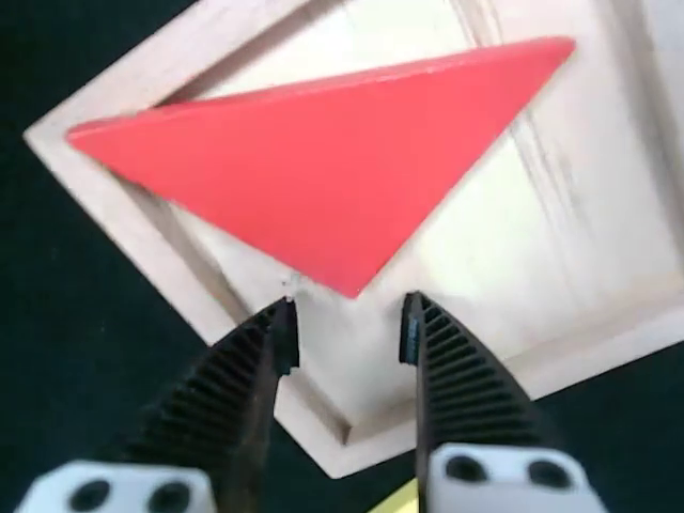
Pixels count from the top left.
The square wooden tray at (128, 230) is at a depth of 0.114 m.
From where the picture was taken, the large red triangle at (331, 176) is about 0.108 m away.
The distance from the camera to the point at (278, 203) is 0.111 m.
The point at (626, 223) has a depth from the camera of 0.115 m.
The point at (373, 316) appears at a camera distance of 0.129 m.
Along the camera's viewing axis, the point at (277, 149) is 0.105 m out.
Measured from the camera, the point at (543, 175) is 0.112 m away.
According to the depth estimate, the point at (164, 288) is 0.121 m from the camera.
